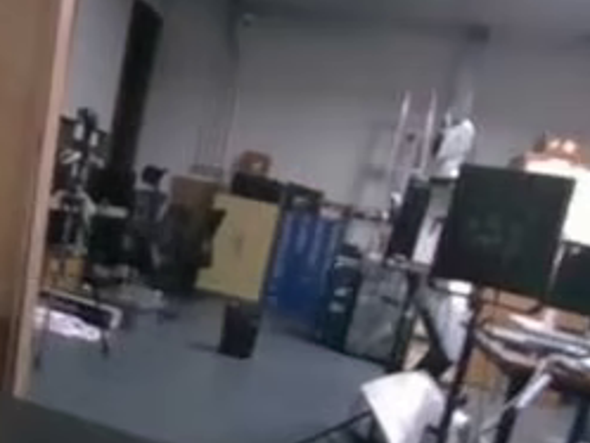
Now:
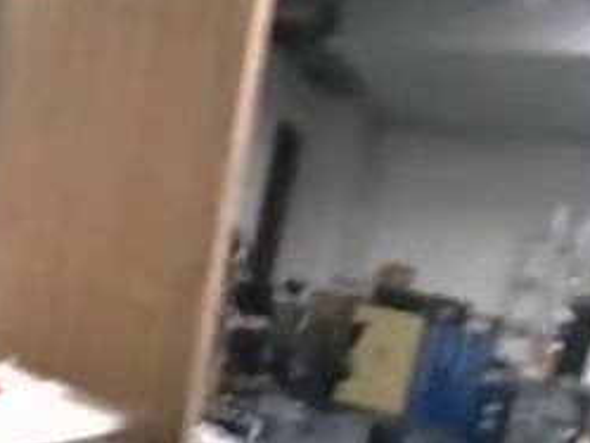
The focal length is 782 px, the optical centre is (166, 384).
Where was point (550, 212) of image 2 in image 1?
[399, 102]
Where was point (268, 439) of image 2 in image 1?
[129, 326]
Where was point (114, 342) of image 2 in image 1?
out of view
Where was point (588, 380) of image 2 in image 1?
[415, 259]
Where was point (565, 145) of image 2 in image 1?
[411, 34]
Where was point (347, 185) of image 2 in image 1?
[203, 70]
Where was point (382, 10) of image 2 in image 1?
out of view
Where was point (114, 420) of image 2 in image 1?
out of view
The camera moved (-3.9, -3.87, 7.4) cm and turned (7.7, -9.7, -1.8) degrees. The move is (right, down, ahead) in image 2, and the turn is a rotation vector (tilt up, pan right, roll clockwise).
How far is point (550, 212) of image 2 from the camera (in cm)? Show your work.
Same point in image 1: (399, 102)
Lens distortion: small
Corrected for the turn = (399, 102) rotated by (-7.7, 9.7, 1.8) degrees = (547, 211)
Disparity in x = 547 - 550 = -3 px, too small to triangulate
Depth ≈ 733.8 cm
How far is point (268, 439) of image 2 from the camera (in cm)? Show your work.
Same point in image 1: (129, 326)
Lens distortion: small
Corrected for the turn = (129, 326) rotated by (-7.7, 9.7, 1.8) degrees = (262, 432)
Disparity in y = 432 - 439 = -7 px, too small to triangulate
Depth ≈ 568.1 cm
